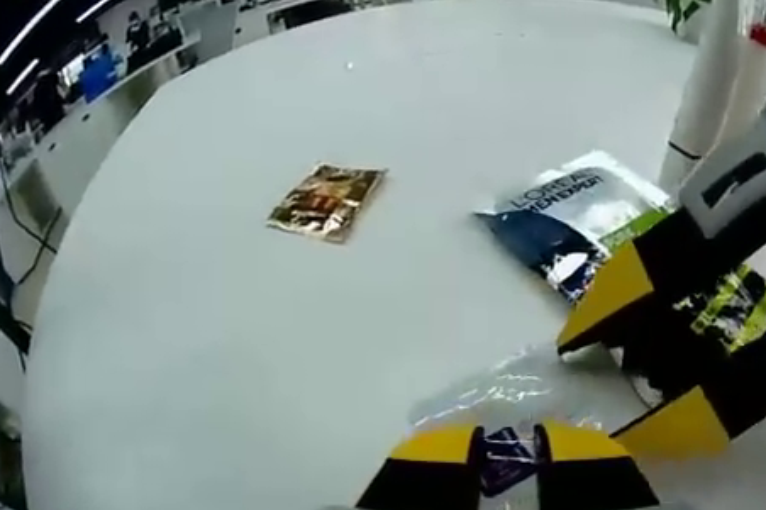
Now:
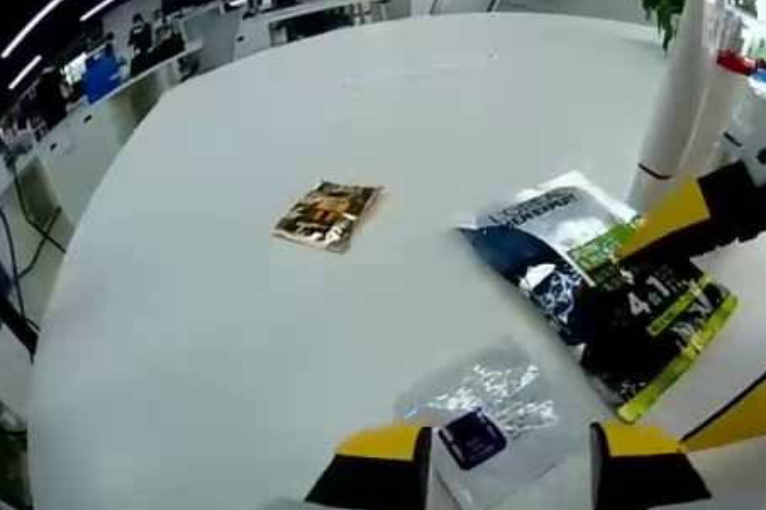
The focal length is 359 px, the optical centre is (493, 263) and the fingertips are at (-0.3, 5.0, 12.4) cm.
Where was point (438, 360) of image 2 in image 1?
[458, 361]
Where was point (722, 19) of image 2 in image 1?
out of view
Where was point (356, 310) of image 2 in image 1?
[361, 309]
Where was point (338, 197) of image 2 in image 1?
[338, 182]
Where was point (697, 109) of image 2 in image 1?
[731, 87]
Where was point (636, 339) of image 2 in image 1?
[679, 338]
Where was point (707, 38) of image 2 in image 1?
[743, 15]
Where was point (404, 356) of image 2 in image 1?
[418, 361]
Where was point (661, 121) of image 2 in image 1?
[695, 99]
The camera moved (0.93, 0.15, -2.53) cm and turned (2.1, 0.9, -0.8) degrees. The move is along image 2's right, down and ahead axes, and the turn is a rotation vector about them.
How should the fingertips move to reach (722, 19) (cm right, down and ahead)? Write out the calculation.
Same point in image 1: out of view, so can't triangulate
Estimated depth ≈ 15.9 cm
Right of the camera ≈ 15.2 cm
Down from the camera ≈ -16.2 cm
Offset = (right, down, depth) - fingertips = (15.2, -16.2, 15.9) - (-0.3, 5.0, 12.4) = (15.5, -21.2, 3.5) cm
Would closing now pinch that exact spot? no
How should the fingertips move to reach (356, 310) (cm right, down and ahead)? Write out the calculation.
Same point in image 1: (361, 309)
Lens distortion: small
With the camera's turn undone = (361, 309) rotated by (-2.1, -0.9, 0.8) degrees = (353, 321)
Disparity in y = 321 - 310 = 11 px
Pixels from centre = 321 - 263 = 58 px
Depth = (focal length · move down - pixels from centre · move ahead) / disparity = (359 · 0.15 - 58 · (-2.53)) / 11 = (53.85 - (-146.74)) / 11 = 200.59 / 11 = 18.2 cm
Right of the camera ≈ -7.4 cm
Down from the camera ≈ 2.6 cm
Offset = (right, down, depth) - fingertips = (-7.4, 2.6, 18.2) - (-0.3, 5.0, 12.4) = (-7.1, -2.4, 5.8) cm
Would closing now pinch that exact spot? no
